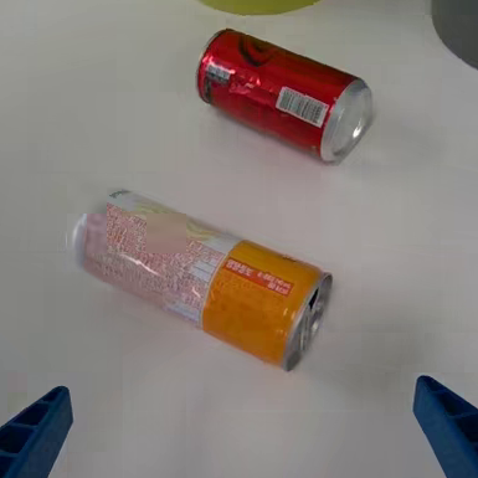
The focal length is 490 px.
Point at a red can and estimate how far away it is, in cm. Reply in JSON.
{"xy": [327, 113], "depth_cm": 27.4}
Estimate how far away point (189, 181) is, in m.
0.323
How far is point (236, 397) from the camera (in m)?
0.250
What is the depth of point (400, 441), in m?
0.229
